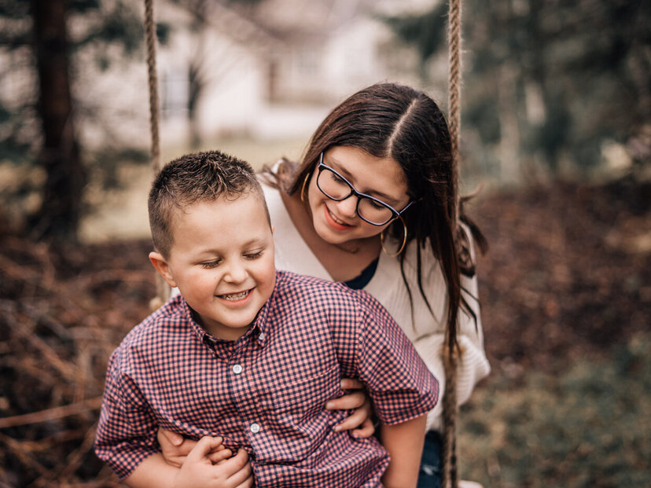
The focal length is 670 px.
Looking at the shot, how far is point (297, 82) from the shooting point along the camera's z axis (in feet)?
80.0

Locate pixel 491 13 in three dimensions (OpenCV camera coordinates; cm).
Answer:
(231, -320, 949)

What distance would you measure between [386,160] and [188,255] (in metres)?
0.60

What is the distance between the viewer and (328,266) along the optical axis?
2068 millimetres

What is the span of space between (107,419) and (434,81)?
10.0 m

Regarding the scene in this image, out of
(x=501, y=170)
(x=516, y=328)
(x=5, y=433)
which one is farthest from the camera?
(x=501, y=170)

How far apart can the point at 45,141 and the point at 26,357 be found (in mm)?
2664

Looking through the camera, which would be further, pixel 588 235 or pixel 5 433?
pixel 588 235

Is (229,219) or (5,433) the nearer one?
(229,219)

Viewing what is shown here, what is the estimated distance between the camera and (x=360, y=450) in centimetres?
177

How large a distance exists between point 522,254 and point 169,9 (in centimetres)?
900

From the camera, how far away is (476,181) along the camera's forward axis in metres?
10.4

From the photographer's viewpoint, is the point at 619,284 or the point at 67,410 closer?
the point at 67,410

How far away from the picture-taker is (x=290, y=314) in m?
1.72

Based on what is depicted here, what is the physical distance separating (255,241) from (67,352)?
8.10ft

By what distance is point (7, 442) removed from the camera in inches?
115

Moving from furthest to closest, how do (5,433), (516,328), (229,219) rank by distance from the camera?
(516,328)
(5,433)
(229,219)

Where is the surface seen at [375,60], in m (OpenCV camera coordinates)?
(1.01, -3.73, 13.75)

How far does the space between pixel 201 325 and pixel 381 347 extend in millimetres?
468

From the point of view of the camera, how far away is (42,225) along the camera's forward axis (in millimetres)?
5175

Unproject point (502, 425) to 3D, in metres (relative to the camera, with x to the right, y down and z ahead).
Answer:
(1.04, 1.07, 3.98)

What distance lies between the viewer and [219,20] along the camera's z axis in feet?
39.9

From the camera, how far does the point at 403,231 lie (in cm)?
202
